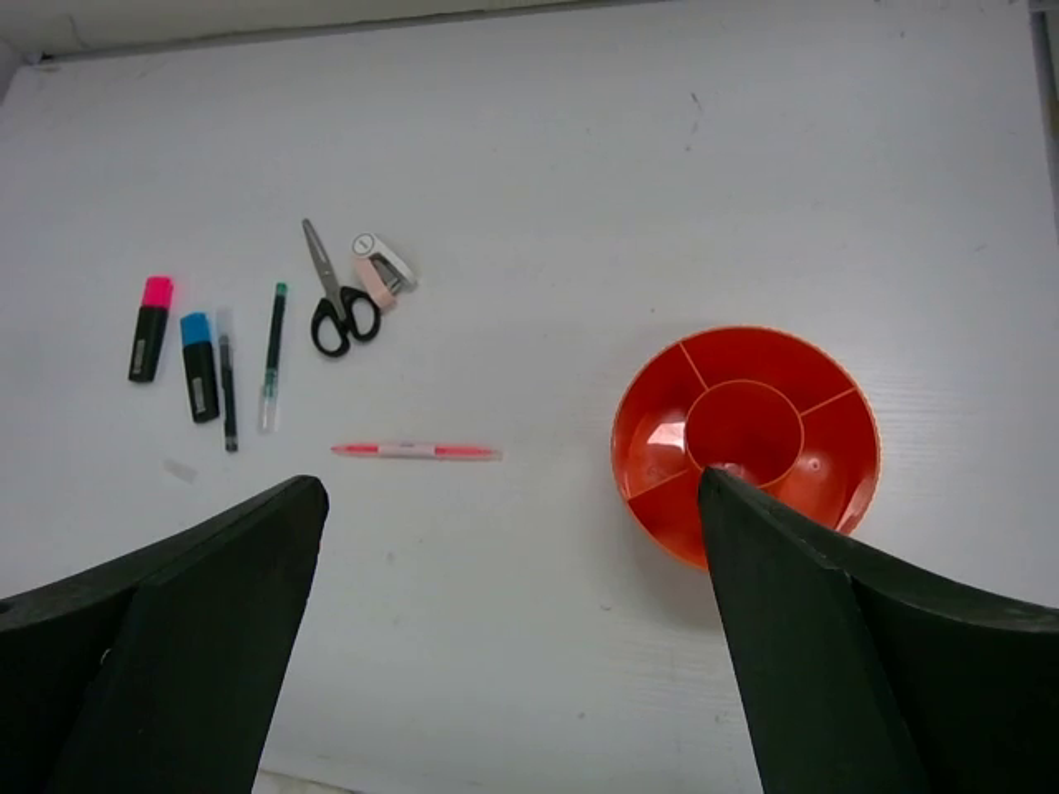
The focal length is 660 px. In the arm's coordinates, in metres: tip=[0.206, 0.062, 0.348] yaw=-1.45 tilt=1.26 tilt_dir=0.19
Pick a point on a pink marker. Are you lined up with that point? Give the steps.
Pink marker: at (421, 450)
Going straight down, the gripper lands at: (636, 600)
Gap right in the picture: about -0.161 m
Gap up in the picture: about 0.118 m
Picture right, in the arm's axes = (cos(yaw), sin(yaw)) = (cos(-1.45), sin(-1.45)) = (0.121, -0.993)
Picture up, in the arm's axes = (-sin(yaw), cos(yaw)) = (0.993, 0.121)
Move = gap right * picture right + gap up * picture up = -0.161 * (0.121, -0.993) + 0.118 * (0.993, 0.121) = (0.098, 0.174) m
Target = tip + move = (0.206, 0.062) + (0.098, 0.174) = (0.304, 0.236) m
Distance to move = sqrt(0.098^2 + 0.174^2) = 0.200 m
Lined up (within 0.02 m)? 0.200 >= 0.02, so no
